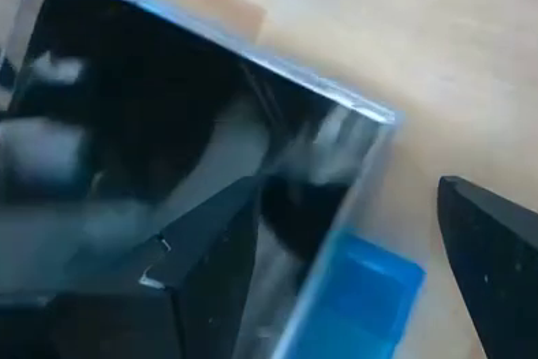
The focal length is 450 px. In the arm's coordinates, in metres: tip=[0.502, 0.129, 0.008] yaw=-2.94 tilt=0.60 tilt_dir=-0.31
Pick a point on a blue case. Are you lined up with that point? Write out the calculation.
Blue case: at (358, 290)
Where the gripper would land if lowered straight down: (370, 197)
Error right in the picture ~ -0.002 m
Error up in the picture ~ -0.025 m
Picture right, in the arm's axes = (cos(yaw), sin(yaw)) = (cos(-2.94), sin(-2.94)) = (-0.980, -0.200)
Picture up, in the arm's axes = (-sin(yaw), cos(yaw)) = (0.200, -0.980)
Move = error right * picture right + error up * picture up = -0.002 * (-0.980, -0.200) + (-0.025) * (0.200, -0.980) = (-0.003, 0.025) m
Target = tip + move = (0.502, 0.129) + (-0.003, 0.025) = (0.499, 0.154) m
Distance to move = sqrt((-0.003)**2 + 0.025**2) = 0.025 m
Lined up (within 0.02 m)? 0.025 >= 0.02, so no
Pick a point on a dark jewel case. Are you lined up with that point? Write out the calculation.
Dark jewel case: at (154, 141)
Where the gripper would land if lowered straight down: (370, 197)
Error right in the picture ~ -0.068 m
Error up in the picture ~ 0.011 m
Picture right, in the arm's axes = (cos(yaw), sin(yaw)) = (cos(-2.94), sin(-2.94)) = (-0.980, -0.200)
Picture up, in the arm's axes = (-sin(yaw), cos(yaw)) = (0.200, -0.980)
Move = error right * picture right + error up * picture up = -0.068 * (-0.980, -0.200) + 0.011 * (0.200, -0.980) = (0.069, 0.003) m
Target = tip + move = (0.502, 0.129) + (0.069, 0.003) = (0.571, 0.132) m
Distance to move = sqrt(0.069**2 + 0.003**2) = 0.069 m
Lined up (within 0.02 m)? 0.069 >= 0.02, so no
